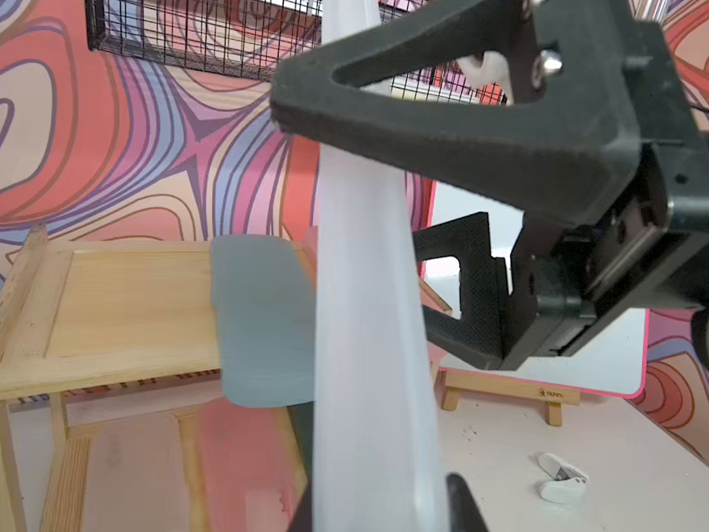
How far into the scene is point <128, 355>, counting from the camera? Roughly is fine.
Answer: Approximately 294 mm.
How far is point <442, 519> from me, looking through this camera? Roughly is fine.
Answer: Approximately 65 mm.
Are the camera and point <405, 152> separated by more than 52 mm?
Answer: Yep.
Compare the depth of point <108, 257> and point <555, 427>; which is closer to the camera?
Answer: Point <108, 257>.
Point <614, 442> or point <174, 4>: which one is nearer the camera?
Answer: Point <174, 4>.
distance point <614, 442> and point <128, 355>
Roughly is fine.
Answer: Approximately 623 mm.
